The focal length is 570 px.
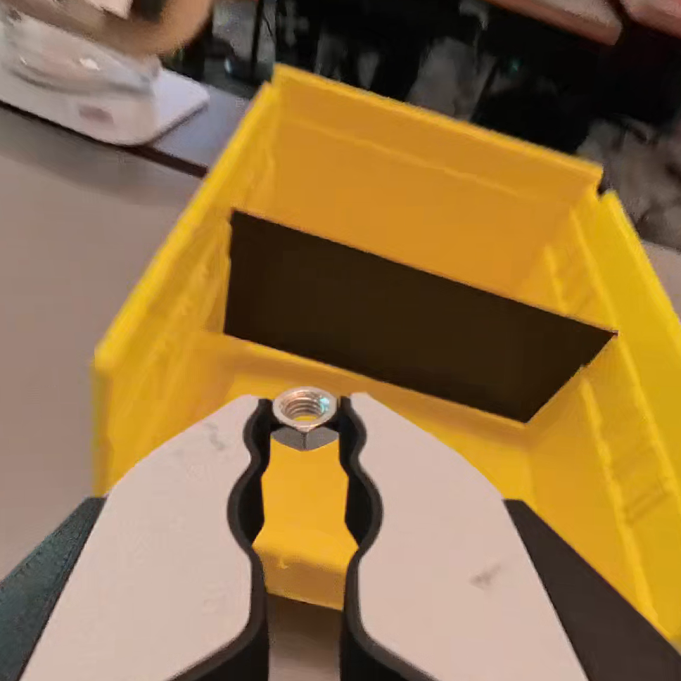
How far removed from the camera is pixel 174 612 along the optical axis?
6.8 cm

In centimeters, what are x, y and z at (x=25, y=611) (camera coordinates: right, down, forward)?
(-4.2, 3.6, 6.7)

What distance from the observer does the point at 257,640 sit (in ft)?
0.217

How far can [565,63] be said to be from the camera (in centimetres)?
171.0

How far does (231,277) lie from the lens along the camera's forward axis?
30.2 centimetres

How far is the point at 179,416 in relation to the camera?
0.800 feet

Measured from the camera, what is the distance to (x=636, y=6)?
1.438 metres

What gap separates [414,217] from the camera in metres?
0.411

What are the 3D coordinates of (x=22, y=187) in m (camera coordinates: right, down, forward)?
(-0.215, -0.098, 0.389)

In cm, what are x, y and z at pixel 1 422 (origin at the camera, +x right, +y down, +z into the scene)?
(-15.5, 3.9, 24.4)

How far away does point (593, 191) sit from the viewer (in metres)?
0.388

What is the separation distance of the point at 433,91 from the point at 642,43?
1.338 m

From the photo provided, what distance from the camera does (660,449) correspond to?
231 mm

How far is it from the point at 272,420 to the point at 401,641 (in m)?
0.069
